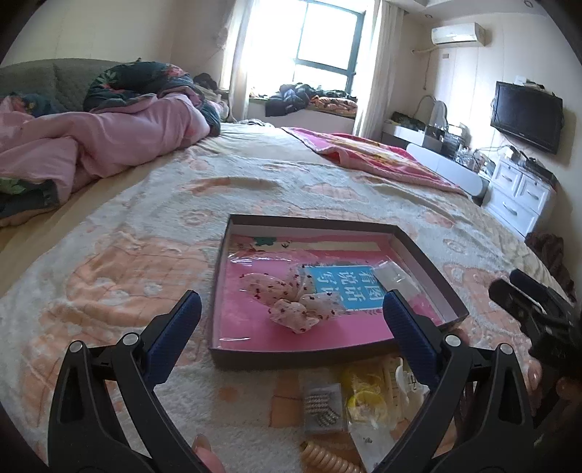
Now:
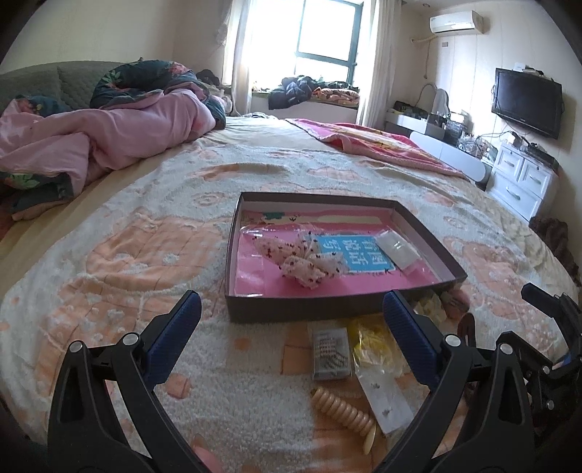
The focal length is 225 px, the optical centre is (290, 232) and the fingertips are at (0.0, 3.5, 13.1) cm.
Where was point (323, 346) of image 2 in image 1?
[314, 401]
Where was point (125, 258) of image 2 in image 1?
[106, 284]
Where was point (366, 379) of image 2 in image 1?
[359, 434]
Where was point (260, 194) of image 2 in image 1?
[251, 217]
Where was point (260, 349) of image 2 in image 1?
[248, 400]
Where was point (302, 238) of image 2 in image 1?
[295, 272]
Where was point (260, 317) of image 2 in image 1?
[248, 363]
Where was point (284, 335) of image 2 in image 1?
[273, 385]
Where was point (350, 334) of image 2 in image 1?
[343, 387]
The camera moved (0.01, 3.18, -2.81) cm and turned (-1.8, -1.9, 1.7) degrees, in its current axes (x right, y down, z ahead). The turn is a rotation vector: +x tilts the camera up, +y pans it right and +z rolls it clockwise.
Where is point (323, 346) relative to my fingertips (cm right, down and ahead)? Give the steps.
In image 1: (314, 401)
Lens distortion: too large to triangulate
Estimated depth ≈ 16.6 cm
Right of the camera ≈ 2.7 cm
Down from the camera ≈ 9.4 cm
From the fingertips = (right, down, depth) - fingertips = (2.7, 9.4, 16.6) - (0.0, 3.5, 13.1) = (2.7, 5.9, 3.5) cm
If I closed now, would that point be between the fingertips? no
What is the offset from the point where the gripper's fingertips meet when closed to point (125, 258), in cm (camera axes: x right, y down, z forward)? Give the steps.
In image 1: (106, 284)
Lens distortion: too large to triangulate
Estimated depth ≈ 25.4 cm
Right of the camera ≈ -23.4 cm
Down from the camera ≈ 3.8 cm
From the fingertips = (right, down, depth) - fingertips = (-23.4, 3.8, 25.4) - (0.0, 3.5, 13.1) = (-23.4, 0.3, 12.3) cm
If I closed now, would that point be between the fingertips? no
